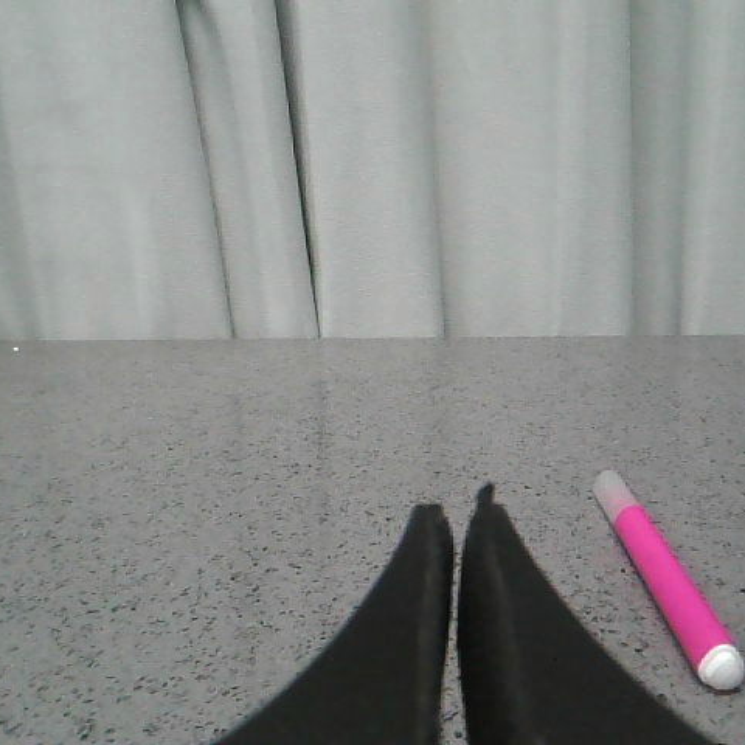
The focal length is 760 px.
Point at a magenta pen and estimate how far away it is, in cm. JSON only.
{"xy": [711, 652], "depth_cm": 24.7}
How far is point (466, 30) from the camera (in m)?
0.602
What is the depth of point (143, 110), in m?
0.586
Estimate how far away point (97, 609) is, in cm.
29.7
